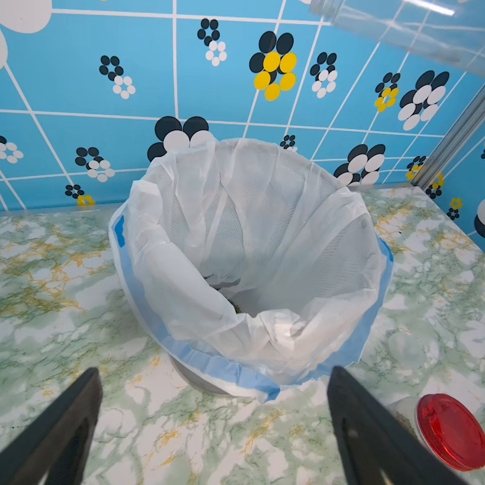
Q1. Project the fingertip-to-red lid vector onto the approach axis: how long is it in m?
A1. 0.102 m

Q2. Does the TCP fall short of the white plastic bag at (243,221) after 0.7 m along its heading?
A2. no

Q3. How much up-down offset separates the red lid from the TCP's approach line in the tool frame in m?
A3. down by 0.227 m

Q4. gripper has to go left to reach the red lid?
A4. no

Q5. How far should you strafe to line up with the white plastic bag in m?
A5. right by 0.053 m

